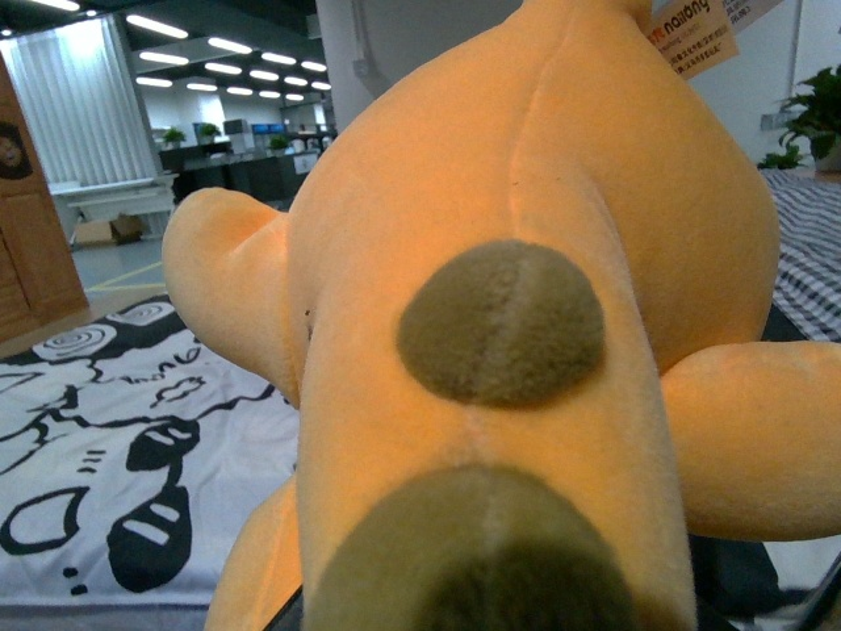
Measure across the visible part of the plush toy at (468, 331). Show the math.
True span ≈ 12.6 cm
Opposite edges: (233, 360), (771, 294)
Span in the image = sqrt((771 - 233)^2 + (360 - 294)^2) = 542 px
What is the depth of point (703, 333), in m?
0.108
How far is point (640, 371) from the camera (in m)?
0.078
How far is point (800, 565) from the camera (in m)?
0.314
